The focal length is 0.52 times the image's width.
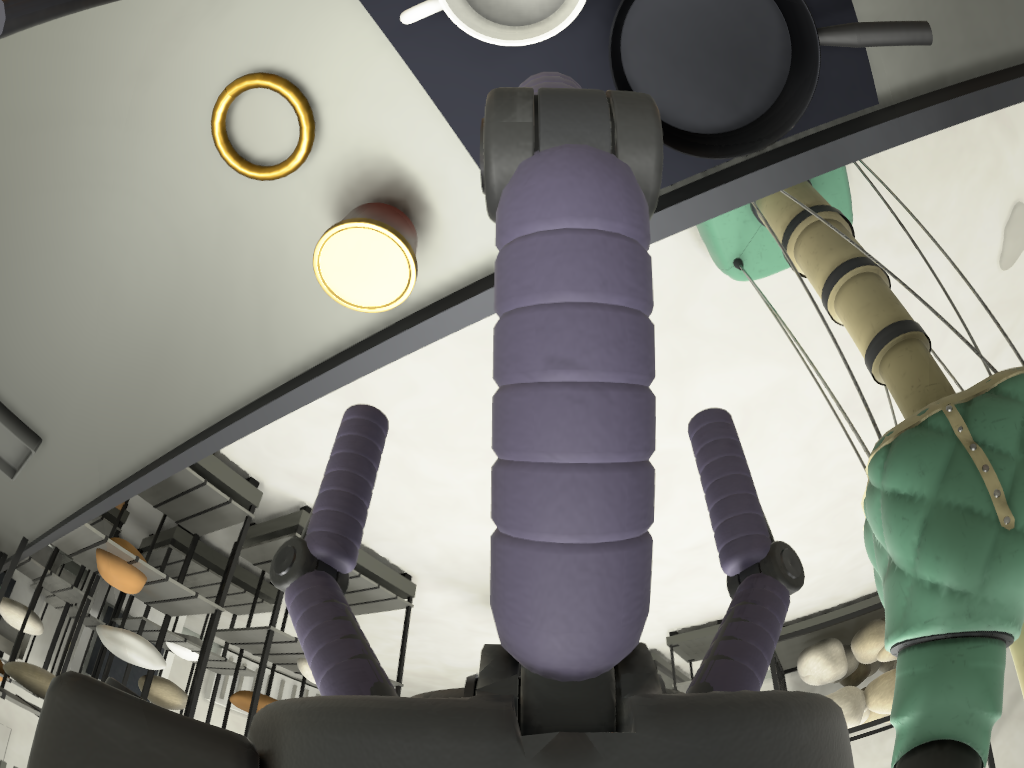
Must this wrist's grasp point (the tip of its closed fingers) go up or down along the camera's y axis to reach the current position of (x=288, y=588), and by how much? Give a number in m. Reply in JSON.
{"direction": "down", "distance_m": 0.058}

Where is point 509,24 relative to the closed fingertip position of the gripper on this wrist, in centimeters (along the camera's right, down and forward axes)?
(-1.0, -27.4, 22.5)

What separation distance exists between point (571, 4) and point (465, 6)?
3.30 inches

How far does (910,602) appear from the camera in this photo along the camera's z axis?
442 millimetres

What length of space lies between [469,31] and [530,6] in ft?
0.31

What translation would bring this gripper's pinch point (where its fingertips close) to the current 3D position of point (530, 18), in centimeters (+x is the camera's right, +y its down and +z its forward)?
(0.7, -27.8, 22.1)

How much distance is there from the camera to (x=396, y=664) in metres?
4.67

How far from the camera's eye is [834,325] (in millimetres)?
1676

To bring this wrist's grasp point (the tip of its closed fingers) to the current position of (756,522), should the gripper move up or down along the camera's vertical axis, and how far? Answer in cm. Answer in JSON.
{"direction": "down", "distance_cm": 4.5}

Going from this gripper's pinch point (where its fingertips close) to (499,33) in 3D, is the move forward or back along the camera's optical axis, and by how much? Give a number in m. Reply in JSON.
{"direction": "forward", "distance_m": 0.186}

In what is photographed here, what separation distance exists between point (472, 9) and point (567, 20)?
0.11 meters

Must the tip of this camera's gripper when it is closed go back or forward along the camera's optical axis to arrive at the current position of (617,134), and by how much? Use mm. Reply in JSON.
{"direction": "back", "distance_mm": 88}

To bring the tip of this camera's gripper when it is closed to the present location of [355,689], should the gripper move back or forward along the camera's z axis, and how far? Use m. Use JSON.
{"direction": "back", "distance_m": 0.049}

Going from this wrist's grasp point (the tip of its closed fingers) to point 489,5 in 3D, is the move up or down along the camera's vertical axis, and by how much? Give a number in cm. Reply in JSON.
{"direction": "up", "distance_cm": 28.7}

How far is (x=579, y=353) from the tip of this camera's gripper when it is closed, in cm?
9.2

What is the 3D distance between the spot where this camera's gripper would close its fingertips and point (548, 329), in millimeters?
92

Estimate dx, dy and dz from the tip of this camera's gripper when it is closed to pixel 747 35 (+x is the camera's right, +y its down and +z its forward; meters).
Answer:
(0.188, -0.278, 0.214)

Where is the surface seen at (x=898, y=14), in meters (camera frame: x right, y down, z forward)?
(0.368, -0.352, 0.322)

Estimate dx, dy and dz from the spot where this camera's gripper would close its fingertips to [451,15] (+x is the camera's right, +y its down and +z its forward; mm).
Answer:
(-47, -227, 154)

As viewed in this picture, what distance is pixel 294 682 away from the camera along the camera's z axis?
5.58 m
